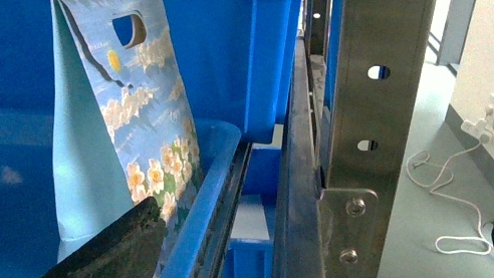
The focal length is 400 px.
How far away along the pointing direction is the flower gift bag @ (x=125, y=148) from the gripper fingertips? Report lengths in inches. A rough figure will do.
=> 3
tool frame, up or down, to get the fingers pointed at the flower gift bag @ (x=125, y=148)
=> down
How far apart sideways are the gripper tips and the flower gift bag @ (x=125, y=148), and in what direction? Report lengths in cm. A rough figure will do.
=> 9 left
